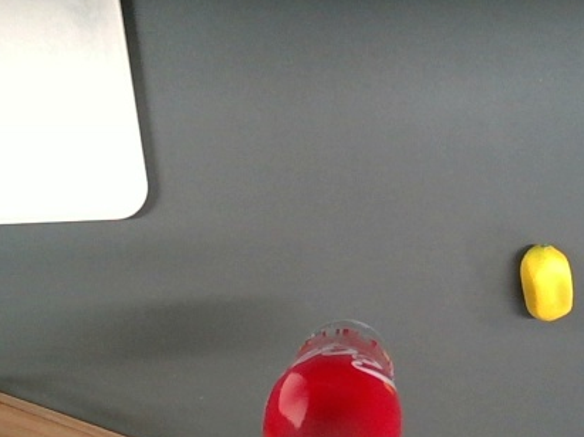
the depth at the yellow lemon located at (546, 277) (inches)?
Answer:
approx. 21.3 inches
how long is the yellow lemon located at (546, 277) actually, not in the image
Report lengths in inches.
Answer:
approx. 3.0 inches
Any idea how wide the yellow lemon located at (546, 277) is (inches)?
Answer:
approx. 1.9 inches
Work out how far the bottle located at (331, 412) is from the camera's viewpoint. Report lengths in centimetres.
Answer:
approx. 16.9 centimetres
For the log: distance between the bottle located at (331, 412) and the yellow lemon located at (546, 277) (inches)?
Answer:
approx. 16.8 inches
